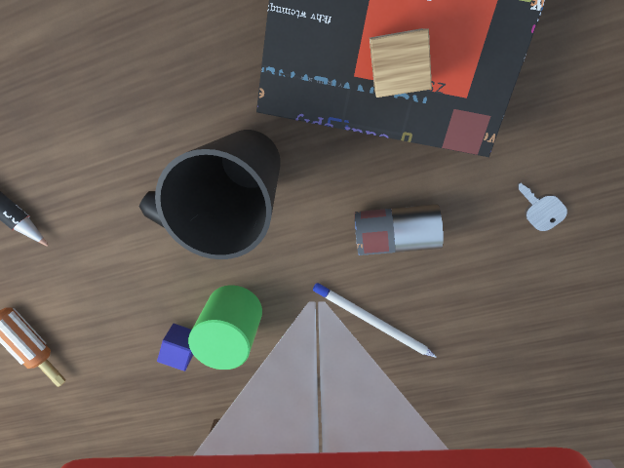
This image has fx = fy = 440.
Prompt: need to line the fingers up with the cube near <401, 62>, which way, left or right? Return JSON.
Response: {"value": "right"}

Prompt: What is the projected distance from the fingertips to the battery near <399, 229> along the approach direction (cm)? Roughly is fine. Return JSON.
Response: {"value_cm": 16}

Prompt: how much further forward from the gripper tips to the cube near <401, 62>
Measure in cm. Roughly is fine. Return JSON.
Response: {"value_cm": 11}

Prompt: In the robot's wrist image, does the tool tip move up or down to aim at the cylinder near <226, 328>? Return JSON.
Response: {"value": "down"}

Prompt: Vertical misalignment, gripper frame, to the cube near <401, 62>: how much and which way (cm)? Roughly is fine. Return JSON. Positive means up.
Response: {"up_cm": 8}

